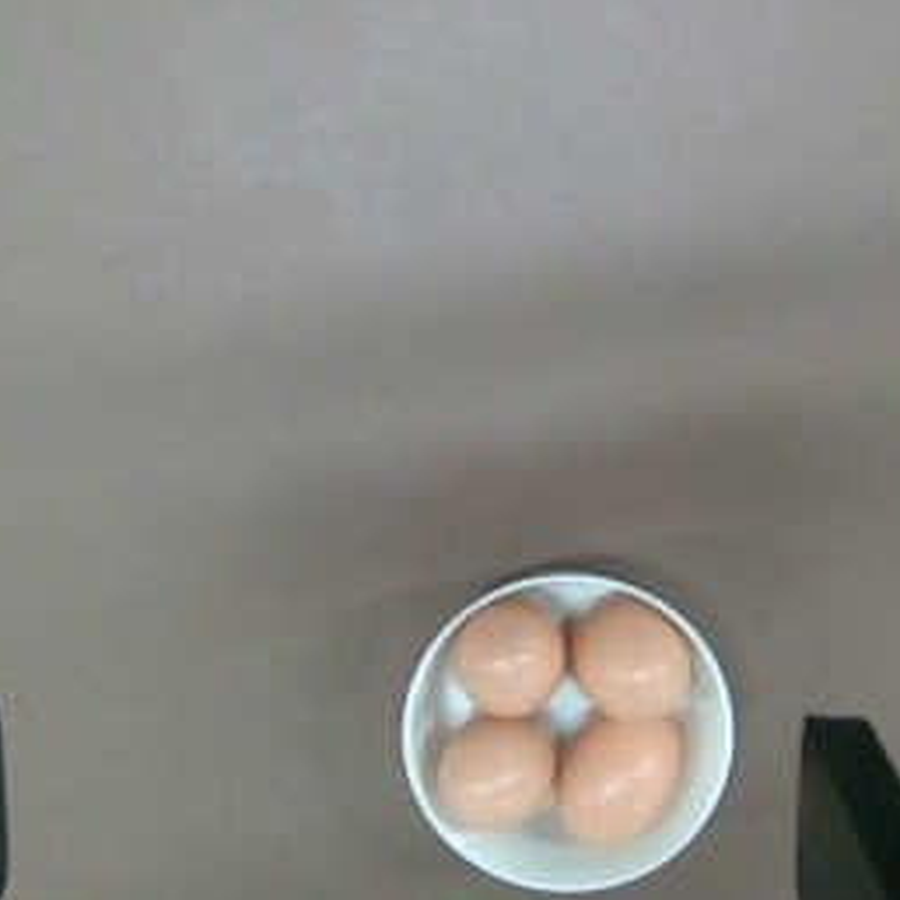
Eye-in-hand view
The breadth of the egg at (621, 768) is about 1.7 inches.
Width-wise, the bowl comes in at 4.9 inches.
